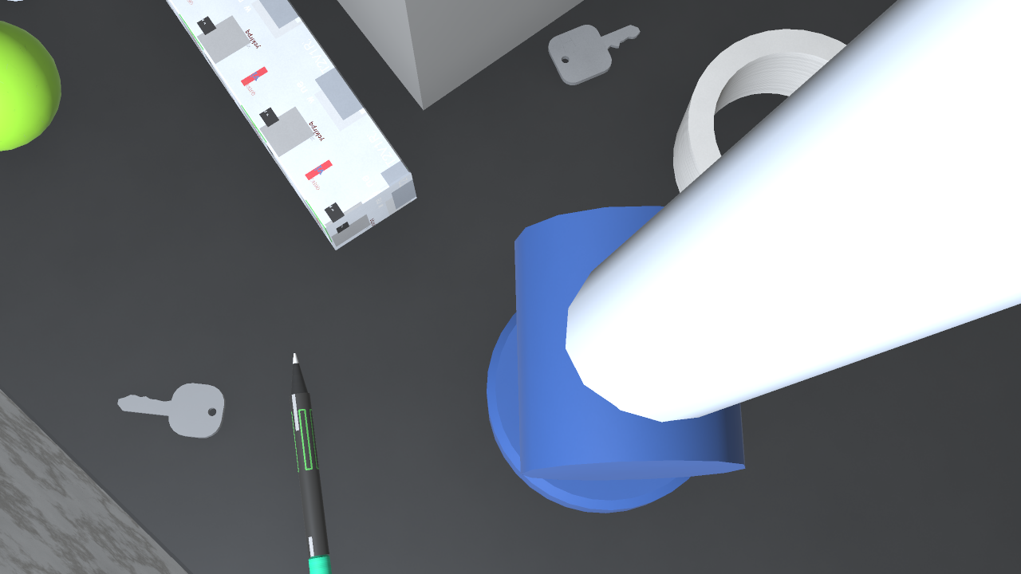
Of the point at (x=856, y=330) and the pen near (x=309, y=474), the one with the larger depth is the pen near (x=309, y=474).
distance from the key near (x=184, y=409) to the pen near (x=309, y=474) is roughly 0.069 m
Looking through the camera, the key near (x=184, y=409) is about 0.542 m away.
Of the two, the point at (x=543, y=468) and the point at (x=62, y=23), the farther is the point at (x=62, y=23).
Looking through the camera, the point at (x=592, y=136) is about 0.581 m away.
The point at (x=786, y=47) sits 0.542 m from the camera.
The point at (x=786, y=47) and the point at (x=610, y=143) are 0.098 m apart.
